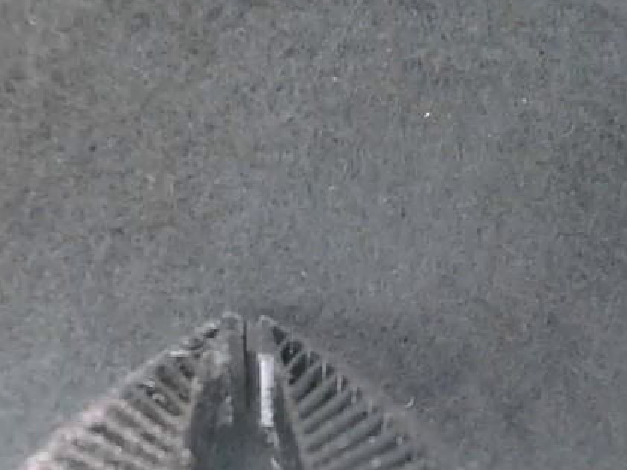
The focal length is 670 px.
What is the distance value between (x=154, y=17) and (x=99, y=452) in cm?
8.3

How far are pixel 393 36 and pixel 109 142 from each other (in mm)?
62

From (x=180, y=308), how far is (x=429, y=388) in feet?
0.18

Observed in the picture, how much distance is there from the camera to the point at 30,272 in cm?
12.4

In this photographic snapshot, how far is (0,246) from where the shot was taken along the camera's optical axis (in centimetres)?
12.3

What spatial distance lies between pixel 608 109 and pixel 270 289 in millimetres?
84

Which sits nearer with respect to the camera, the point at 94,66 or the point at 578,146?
the point at 94,66

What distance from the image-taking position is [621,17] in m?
0.15

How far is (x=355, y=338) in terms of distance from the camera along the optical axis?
13.7 centimetres

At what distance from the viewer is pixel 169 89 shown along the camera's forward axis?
0.13 m

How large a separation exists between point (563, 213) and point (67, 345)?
10.5 centimetres

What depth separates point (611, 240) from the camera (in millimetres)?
150

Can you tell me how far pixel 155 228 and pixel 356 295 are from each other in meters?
0.04

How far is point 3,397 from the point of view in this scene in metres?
0.12

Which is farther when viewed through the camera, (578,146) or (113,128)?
(578,146)

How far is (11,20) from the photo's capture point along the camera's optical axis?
0.13 metres

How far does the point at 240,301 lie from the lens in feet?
0.43

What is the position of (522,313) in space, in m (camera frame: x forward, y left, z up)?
(0.145, -0.044, -0.017)

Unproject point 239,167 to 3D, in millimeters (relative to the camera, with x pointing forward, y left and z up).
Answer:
(133, 15, 13)

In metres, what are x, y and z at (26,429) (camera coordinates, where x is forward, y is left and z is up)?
(0.122, 0.053, -0.036)
